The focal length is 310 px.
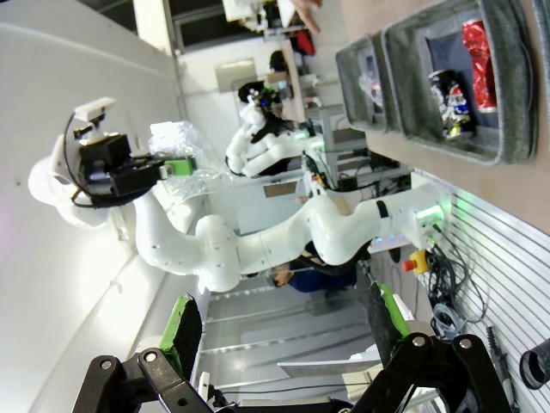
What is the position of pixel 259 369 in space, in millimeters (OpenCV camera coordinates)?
(-160, 1797, 3372)

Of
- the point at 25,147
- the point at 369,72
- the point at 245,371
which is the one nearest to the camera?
the point at 369,72

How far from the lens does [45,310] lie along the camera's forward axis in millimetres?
1500

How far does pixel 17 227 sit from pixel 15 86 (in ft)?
3.063

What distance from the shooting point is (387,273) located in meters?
3.776

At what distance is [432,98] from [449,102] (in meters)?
0.107

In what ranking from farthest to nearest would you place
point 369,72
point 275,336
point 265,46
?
point 265,46, point 275,336, point 369,72

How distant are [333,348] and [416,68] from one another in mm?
3659

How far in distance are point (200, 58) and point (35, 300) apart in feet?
15.810

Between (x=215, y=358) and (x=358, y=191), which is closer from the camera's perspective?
(x=358, y=191)

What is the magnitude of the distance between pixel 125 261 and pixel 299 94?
79.84 inches

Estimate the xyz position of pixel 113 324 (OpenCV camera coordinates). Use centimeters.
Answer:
(-126.1, 87.0, 217.9)

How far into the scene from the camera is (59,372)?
4.730 ft

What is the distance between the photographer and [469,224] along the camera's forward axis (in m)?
0.703

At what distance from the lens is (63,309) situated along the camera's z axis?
1668mm

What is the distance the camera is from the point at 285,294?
14.788 feet

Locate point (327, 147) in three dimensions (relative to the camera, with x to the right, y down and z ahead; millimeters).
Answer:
(392, -480, 2188)

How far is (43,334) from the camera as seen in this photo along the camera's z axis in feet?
4.670

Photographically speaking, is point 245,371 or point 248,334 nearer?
point 245,371

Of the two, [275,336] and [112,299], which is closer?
[112,299]

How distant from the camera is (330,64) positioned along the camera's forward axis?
380.5 centimetres

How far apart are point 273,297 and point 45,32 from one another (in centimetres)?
422.4

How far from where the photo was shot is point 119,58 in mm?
2986
